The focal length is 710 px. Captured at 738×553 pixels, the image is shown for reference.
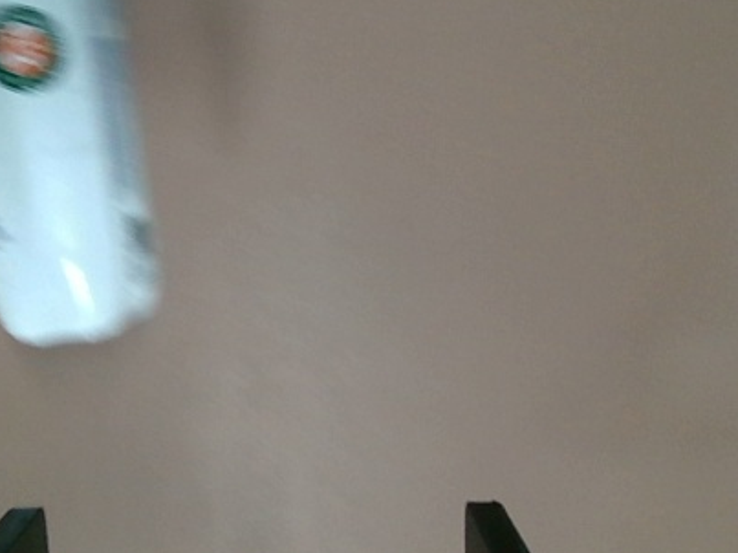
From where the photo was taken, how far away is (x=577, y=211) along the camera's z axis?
0.402 m

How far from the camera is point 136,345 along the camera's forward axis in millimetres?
361

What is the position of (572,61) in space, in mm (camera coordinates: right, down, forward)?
(105, -112, 374)

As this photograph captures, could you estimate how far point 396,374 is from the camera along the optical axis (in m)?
0.404

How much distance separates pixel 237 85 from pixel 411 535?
0.933ft

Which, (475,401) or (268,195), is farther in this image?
(475,401)

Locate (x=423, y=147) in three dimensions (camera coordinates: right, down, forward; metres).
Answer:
(0.028, -0.067, 0.369)

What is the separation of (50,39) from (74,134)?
3.5 centimetres

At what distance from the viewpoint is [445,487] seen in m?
0.434

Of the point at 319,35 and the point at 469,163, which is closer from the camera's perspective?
the point at 319,35

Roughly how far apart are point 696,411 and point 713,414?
0.042 ft

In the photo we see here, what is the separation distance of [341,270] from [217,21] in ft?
0.459

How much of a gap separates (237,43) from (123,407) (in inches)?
7.77

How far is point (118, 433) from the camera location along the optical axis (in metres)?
0.372

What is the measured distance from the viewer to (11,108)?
0.790 ft

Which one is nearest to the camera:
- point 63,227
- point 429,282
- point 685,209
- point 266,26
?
point 63,227

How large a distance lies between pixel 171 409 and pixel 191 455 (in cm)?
3.0

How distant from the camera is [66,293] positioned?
0.274 m

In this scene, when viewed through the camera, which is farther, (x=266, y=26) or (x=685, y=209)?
(x=685, y=209)

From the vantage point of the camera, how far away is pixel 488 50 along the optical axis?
362 mm

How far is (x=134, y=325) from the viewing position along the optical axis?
1.171 feet

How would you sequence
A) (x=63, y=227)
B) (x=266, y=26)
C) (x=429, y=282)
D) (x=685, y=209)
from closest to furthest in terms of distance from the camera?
(x=63, y=227)
(x=266, y=26)
(x=429, y=282)
(x=685, y=209)

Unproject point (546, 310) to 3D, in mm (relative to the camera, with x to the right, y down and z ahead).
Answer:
(100, 19, 415)
